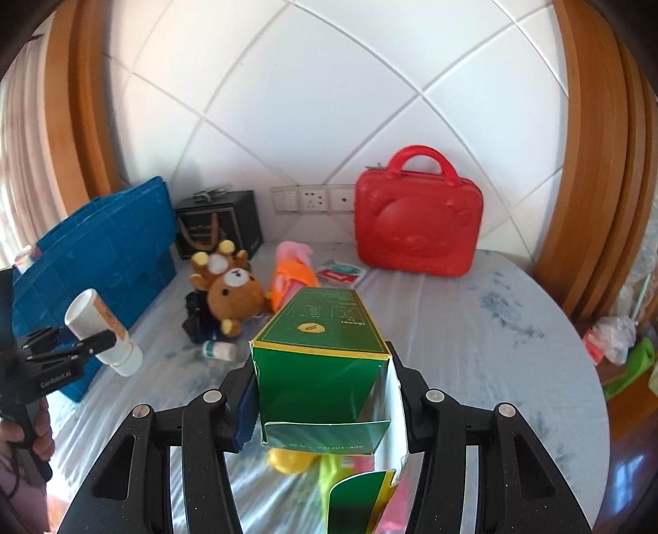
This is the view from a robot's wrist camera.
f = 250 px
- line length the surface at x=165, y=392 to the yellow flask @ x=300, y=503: no yellow flask in this image
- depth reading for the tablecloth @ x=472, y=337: 43.2 centimeters
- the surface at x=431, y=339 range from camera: 44.2 centimeters
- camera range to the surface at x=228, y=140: 61.0 centimeters
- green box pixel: x=325, y=353
